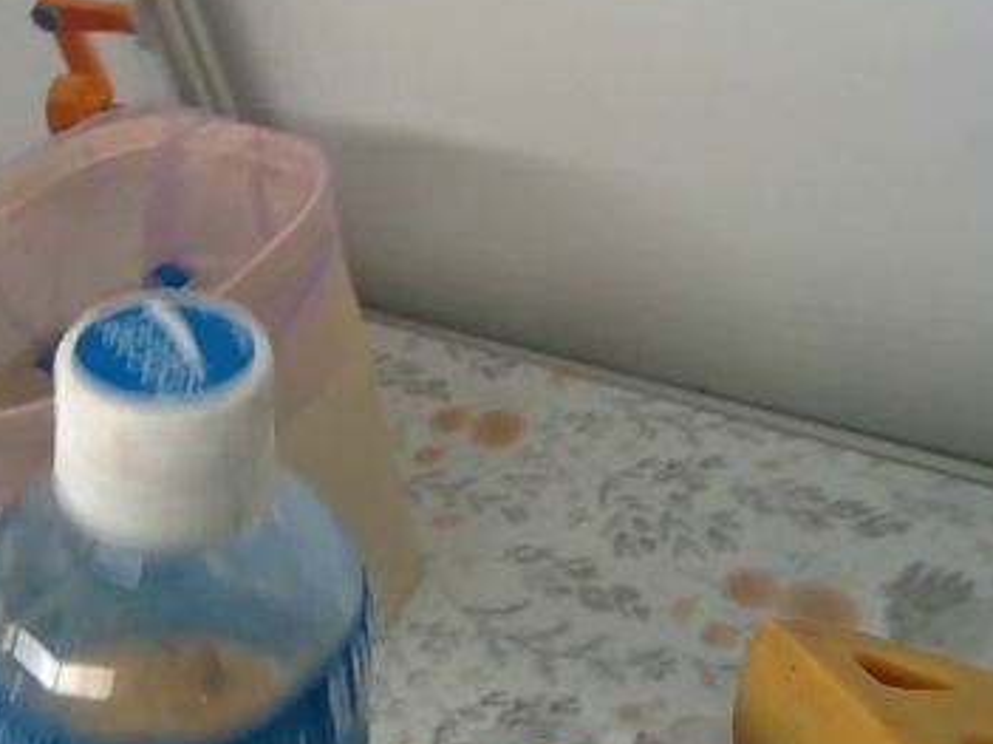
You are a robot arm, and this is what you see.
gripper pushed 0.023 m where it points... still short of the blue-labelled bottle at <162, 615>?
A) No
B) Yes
B
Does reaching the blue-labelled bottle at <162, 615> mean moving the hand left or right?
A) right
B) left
B
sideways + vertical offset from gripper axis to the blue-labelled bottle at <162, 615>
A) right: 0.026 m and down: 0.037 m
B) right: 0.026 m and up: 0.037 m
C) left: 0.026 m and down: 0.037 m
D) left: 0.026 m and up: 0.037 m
C
